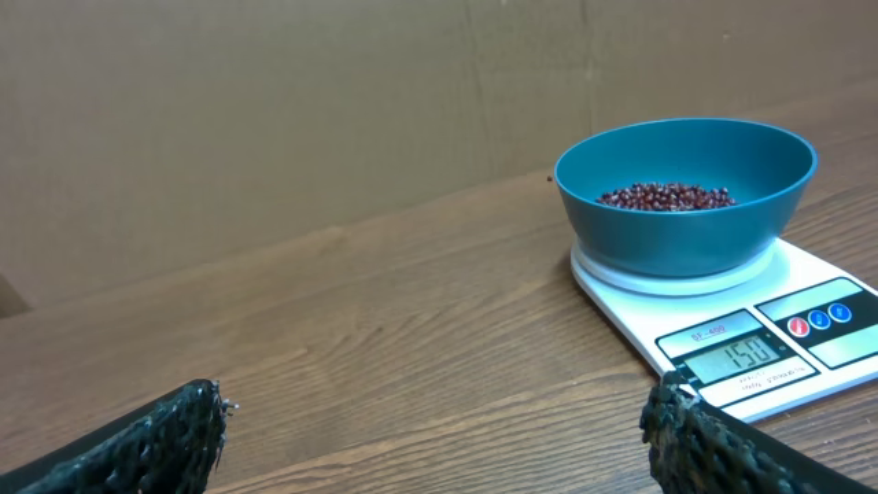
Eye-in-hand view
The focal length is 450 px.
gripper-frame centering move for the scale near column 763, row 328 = right: 203mm, down: 95mm
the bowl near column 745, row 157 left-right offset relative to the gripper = right: 241mm
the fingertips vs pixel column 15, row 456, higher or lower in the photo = higher
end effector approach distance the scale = 157mm
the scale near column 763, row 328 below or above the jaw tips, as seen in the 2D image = above
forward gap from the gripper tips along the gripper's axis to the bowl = 275mm
